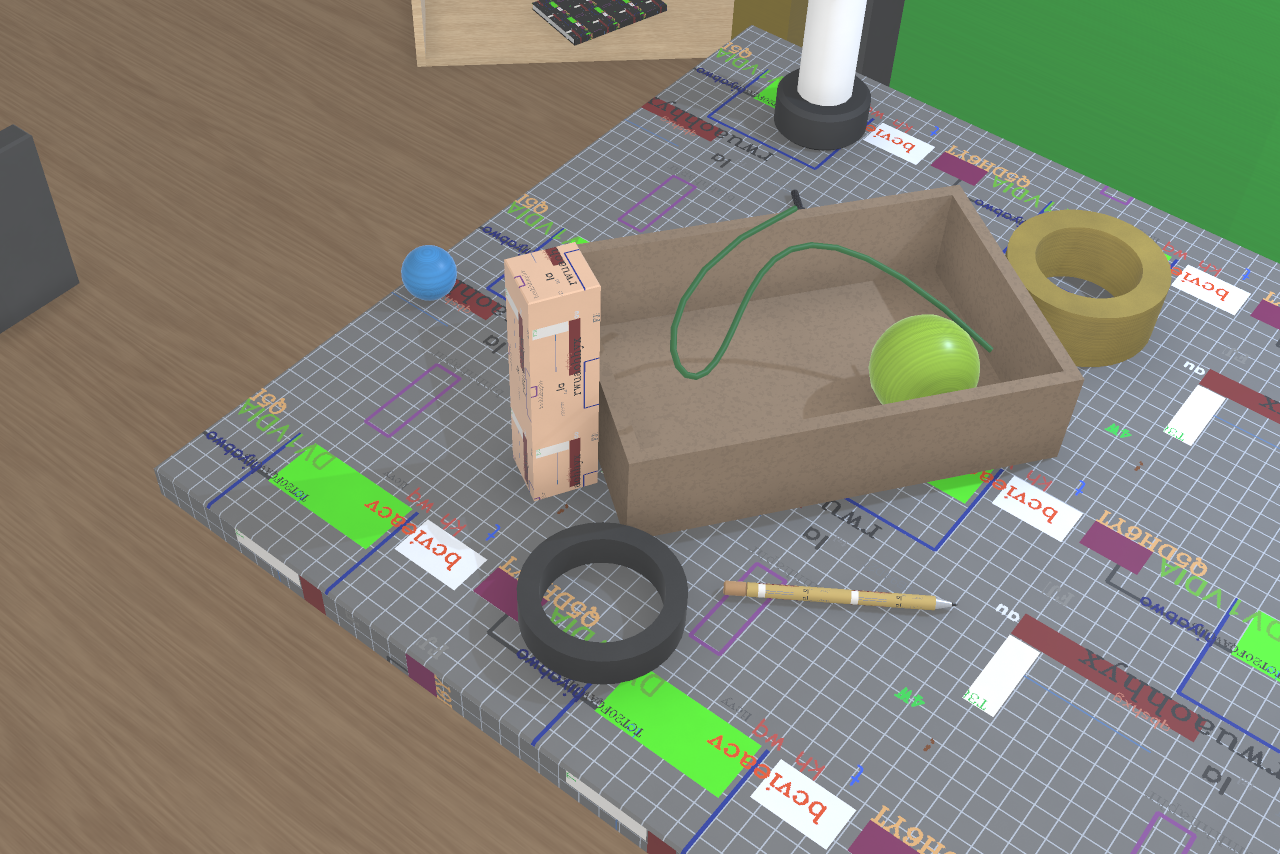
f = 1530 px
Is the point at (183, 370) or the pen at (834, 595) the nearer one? The pen at (834, 595).
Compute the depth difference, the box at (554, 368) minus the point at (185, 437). -127.6 cm.
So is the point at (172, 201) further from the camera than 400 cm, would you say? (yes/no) No.
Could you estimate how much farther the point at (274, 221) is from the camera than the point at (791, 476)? 153.6 cm.
